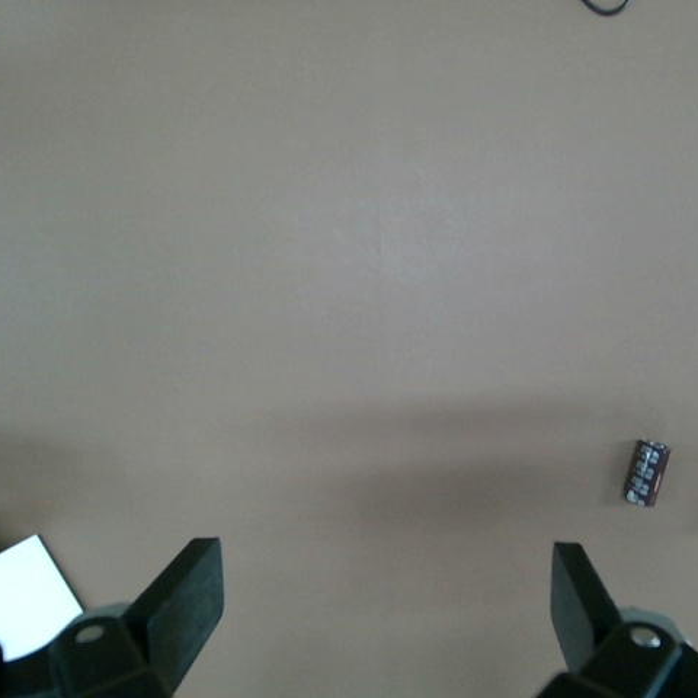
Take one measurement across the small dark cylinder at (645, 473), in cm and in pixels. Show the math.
True size ~ 6.3 cm
Edge pixels: (637, 503), (654, 442)
Size in the image = sqrt((654 - 637)**2 + (503 - 442)**2) = 63 px
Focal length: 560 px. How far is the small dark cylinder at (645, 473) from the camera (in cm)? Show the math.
Distance from the camera = focal length * true size / size in the image = 560 * 6.3 / 63 = 56.0 cm
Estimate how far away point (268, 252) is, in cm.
55.7
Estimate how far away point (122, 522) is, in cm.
58.3
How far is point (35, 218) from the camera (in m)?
0.56
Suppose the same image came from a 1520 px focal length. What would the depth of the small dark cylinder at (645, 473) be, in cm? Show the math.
Distance from the camera = focal length * true size / size in the image = 1520 * 6.3 / 63 = 152.0 cm
